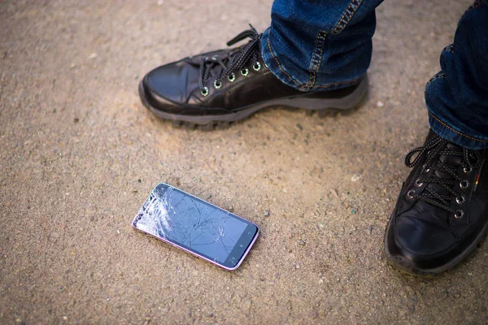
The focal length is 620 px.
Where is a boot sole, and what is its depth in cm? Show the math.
Location: (251, 110)
Opposite edges: (157, 116), (363, 97)
Apparent span = sqrt((363 - 157)^2 + (116 - 97)^2) = 207 px
Physical span: about 27.3 cm
Depth = focal length * physical span / apparent span = 620 * 27.3 / 207 = 81.8 cm
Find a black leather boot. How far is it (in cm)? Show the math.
Location: (232, 87)
Opposite edges: (139, 85), (365, 90)
Apparent span = sqrt((365 - 139)^2 + (90 - 85)^2) = 226 px
Physical span: about 29.3 cm
Depth = focal length * physical span / apparent span = 620 * 29.3 / 226 = 80.4 cm
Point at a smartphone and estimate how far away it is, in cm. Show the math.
Location: (196, 227)
Opposite edges: (142, 205), (250, 248)
Apparent span = sqrt((250 - 142)^2 + (248 - 205)^2) = 116 px
Physical span: about 13.5 cm
Depth = focal length * physical span / apparent span = 620 * 13.5 / 116 = 72.2 cm
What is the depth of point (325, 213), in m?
0.759
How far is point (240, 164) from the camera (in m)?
0.799
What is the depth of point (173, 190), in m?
0.753
